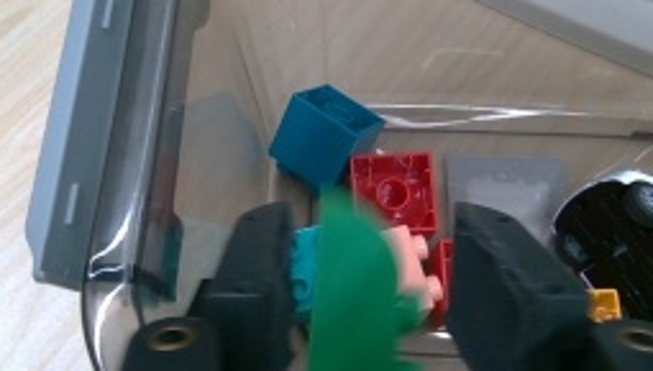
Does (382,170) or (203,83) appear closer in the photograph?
(203,83)

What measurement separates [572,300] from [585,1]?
0.244 m

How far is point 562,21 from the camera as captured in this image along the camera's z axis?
273 mm

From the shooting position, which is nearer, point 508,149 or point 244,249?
point 244,249

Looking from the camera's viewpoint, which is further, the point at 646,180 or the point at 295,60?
the point at 295,60

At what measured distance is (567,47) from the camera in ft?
0.896

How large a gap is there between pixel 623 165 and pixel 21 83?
0.924 feet

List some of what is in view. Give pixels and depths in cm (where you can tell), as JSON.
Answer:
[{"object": "grey clip", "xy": [78, 152], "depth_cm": 13.0}, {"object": "red block", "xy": [395, 190], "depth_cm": 21.3}, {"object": "dark teal block", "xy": [326, 136], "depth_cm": 21.7}, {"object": "small black-and-white toy car", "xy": [649, 246], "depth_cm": 19.4}, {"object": "green block", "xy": [354, 305]}]

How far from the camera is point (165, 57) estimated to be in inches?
4.89

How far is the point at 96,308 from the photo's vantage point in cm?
9.9

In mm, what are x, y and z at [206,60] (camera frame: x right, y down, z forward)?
(-30, -31, 142)

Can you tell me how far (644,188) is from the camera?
0.646 ft

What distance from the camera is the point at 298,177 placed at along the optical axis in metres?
0.235

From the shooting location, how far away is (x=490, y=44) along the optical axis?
0.897 ft

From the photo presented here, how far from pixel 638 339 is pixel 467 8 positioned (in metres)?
0.238

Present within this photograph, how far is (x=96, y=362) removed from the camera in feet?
0.270

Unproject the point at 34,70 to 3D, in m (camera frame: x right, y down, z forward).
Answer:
(-0.140, -0.055, 0.270)

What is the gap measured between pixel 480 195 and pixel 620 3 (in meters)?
0.123
